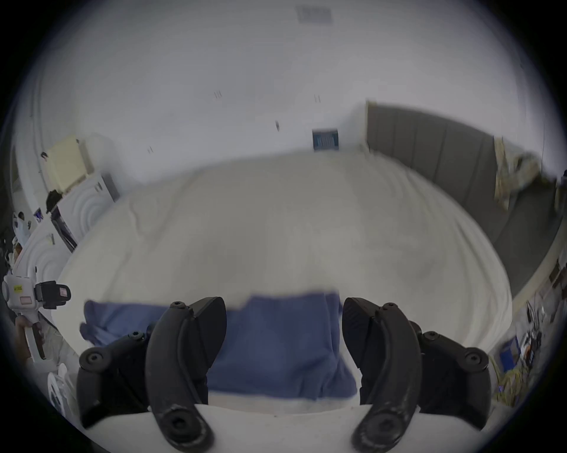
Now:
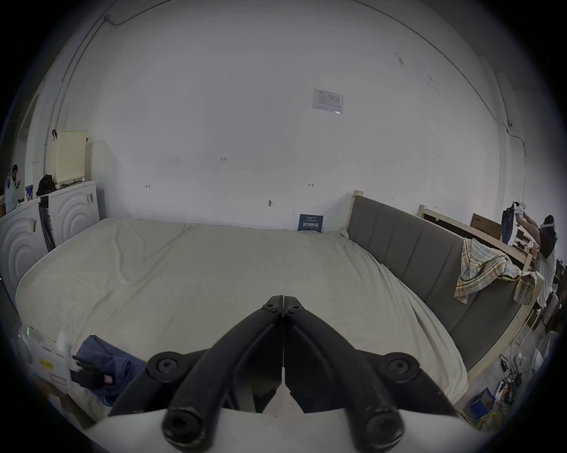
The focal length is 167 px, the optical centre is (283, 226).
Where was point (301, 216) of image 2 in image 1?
[314, 132]
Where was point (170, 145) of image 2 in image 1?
[159, 103]
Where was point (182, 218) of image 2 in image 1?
[191, 167]
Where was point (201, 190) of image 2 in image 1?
[202, 132]
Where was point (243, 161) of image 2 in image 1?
[238, 91]
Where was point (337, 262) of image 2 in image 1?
[361, 169]
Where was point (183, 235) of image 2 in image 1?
[194, 179]
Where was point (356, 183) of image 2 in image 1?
[367, 93]
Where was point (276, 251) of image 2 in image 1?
[292, 168]
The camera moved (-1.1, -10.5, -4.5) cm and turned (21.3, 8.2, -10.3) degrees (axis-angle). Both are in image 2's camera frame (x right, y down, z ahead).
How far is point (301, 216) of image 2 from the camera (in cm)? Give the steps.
In image 1: (314, 132)
Lens distortion: too large to triangulate
Depth ≈ 120.9 cm
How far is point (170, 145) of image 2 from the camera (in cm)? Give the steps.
In image 1: (159, 103)
Lens distortion: too large to triangulate
Depth ≈ 94.1 cm
